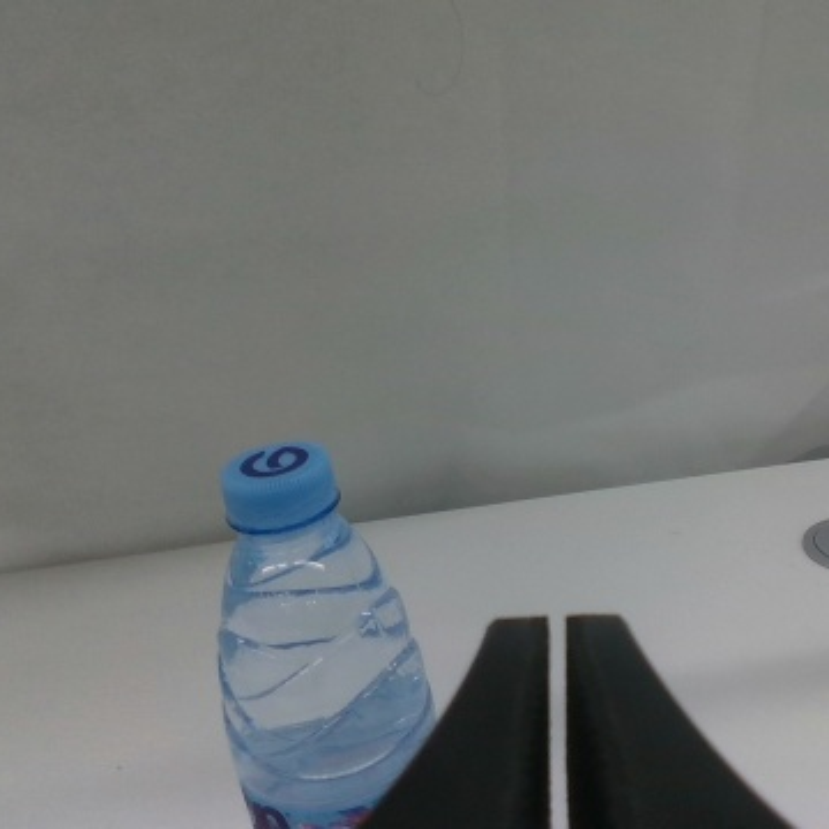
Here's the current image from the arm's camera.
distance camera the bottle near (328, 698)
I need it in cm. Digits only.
28.8
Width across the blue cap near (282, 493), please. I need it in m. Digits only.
0.029
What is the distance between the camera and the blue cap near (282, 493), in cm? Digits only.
27.4
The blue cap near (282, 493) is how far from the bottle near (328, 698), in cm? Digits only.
6.0
